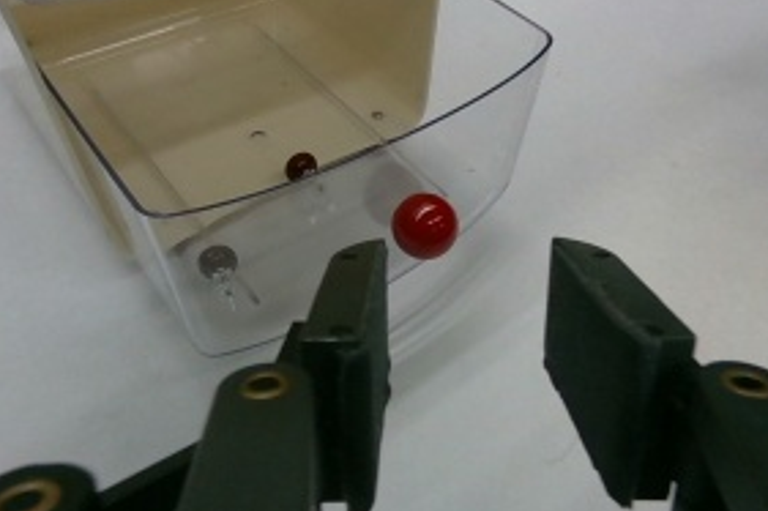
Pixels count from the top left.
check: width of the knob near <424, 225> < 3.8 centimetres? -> yep
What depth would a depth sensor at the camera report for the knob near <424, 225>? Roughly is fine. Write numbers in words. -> fifteen centimetres
